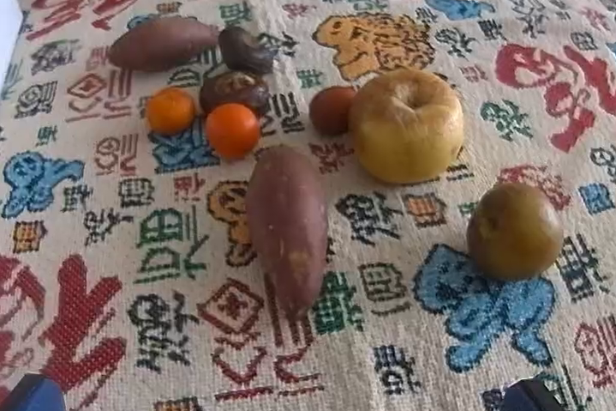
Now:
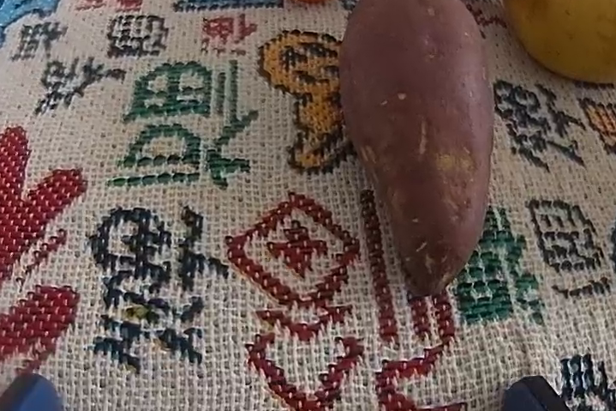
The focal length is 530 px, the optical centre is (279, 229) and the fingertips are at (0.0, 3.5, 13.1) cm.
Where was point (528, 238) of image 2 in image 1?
[357, 286]
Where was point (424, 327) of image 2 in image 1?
[297, 338]
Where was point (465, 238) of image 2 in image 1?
[309, 293]
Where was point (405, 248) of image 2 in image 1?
[280, 300]
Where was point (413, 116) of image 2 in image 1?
[276, 237]
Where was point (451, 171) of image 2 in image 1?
[297, 260]
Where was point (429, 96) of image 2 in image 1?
[284, 225]
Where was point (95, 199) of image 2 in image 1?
[128, 291]
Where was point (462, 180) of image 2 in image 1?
[303, 264]
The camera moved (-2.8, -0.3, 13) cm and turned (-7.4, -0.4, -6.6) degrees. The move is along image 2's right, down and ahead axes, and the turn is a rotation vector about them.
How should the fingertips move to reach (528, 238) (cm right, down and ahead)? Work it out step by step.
Same point in image 1: (357, 286)
Lens distortion: too large to triangulate
Estimated depth ≈ 13.1 cm
Right of the camera ≈ 6.7 cm
Down from the camera ≈ 0.2 cm
From the fingertips = (right, down, depth) - fingertips = (6.7, 0.2, 13.1) - (0.0, 3.5, 13.1) = (6.7, -3.3, 0.0) cm
Between the fingers? no
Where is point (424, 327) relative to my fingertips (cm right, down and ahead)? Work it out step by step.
Same point in image 1: (297, 338)
Lens distortion: small
With the camera's turn undone = (297, 338) rotated by (7.4, 0.4, 6.6) degrees = (292, 270)
Disparity in x = 292 - 424 = -132 px
Pixels from centre = 292 - 279 = 13 px
Depth = (focal length * move right - pixels from centre * move ahead) / disparity = (530 * (-2.8) - 13 * 13) / (-132) = (-1484 - 169) / (-132) = -1653 / (-132) = 12.5 cm
Right of the camera ≈ 3.6 cm
Down from the camera ≈ 2.4 cm
From the fingertips = (right, down, depth) - fingertips = (3.6, 2.4, 12.5) - (0.0, 3.5, 13.1) = (3.6, -1.1, -0.6) cm
Between the fingers? maybe
